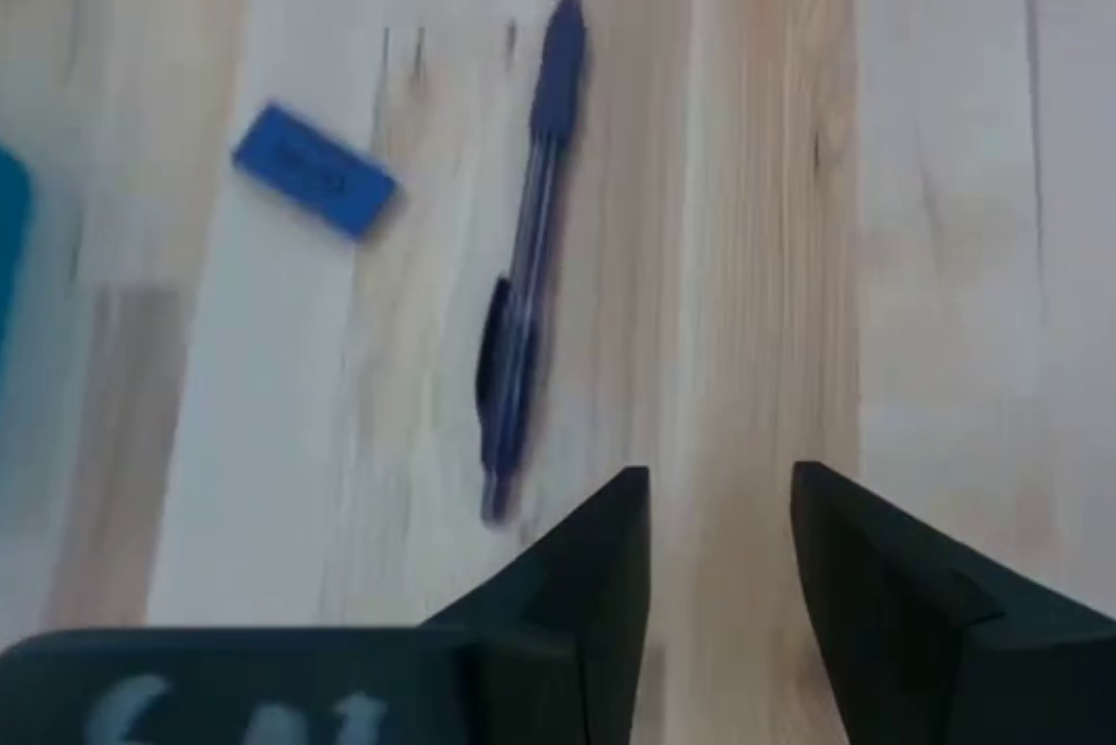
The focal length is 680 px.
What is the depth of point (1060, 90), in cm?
17.1
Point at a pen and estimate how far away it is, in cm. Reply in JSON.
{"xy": [526, 266], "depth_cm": 17.4}
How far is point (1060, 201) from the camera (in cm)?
16.6
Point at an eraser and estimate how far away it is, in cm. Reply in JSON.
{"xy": [313, 172], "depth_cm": 18.0}
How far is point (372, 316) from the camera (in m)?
0.177
